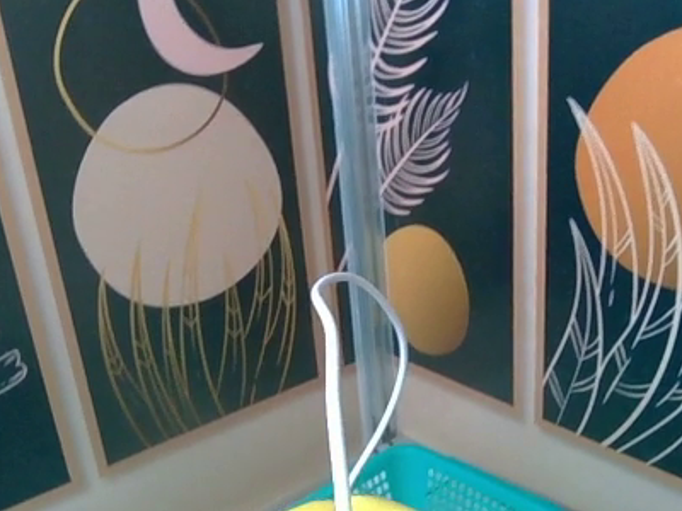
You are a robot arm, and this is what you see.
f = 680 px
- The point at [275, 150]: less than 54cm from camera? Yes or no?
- No.
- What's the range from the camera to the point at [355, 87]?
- 86.6cm.
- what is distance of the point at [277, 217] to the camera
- 85.6cm.
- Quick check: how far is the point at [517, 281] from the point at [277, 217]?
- 30.6cm.
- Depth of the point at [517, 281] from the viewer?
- 75.8cm.
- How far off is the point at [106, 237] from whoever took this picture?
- 72.5cm.
